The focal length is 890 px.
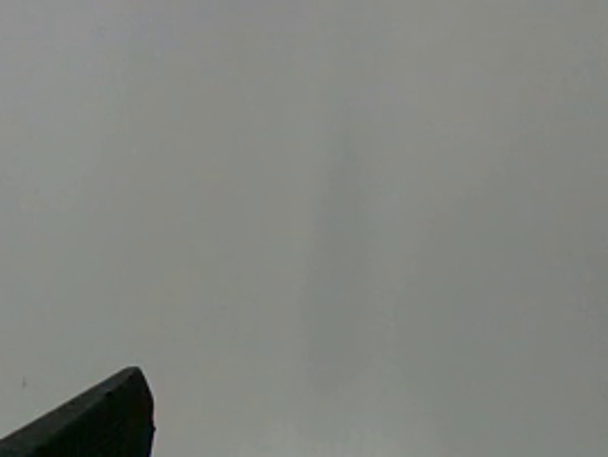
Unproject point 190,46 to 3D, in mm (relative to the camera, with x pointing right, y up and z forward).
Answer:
(-52, 85, 431)

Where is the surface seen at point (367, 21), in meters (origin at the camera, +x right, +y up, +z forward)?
(0.029, 0.093, 0.402)

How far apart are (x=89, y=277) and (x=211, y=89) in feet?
0.34

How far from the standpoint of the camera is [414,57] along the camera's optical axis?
388 mm

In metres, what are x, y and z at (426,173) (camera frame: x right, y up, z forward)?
(0.052, 0.023, 0.371)

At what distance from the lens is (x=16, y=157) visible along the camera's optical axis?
44.8cm

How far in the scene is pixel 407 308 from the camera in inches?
14.06

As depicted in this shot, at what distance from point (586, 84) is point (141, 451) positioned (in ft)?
0.89

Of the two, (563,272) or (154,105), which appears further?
(154,105)

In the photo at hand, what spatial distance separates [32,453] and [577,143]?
0.941 ft

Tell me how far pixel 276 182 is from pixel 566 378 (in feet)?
0.50

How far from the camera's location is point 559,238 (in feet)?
1.13

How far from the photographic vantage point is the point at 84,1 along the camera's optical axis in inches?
18.16

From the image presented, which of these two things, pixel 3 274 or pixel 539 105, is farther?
pixel 3 274

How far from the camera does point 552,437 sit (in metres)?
0.32

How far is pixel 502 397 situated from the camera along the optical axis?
1.095 ft

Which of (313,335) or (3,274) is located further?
(3,274)

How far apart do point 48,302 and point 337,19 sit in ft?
0.60

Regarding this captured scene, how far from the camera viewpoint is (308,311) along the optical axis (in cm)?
37.2

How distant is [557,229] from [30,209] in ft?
0.81

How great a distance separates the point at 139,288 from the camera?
40.3 cm
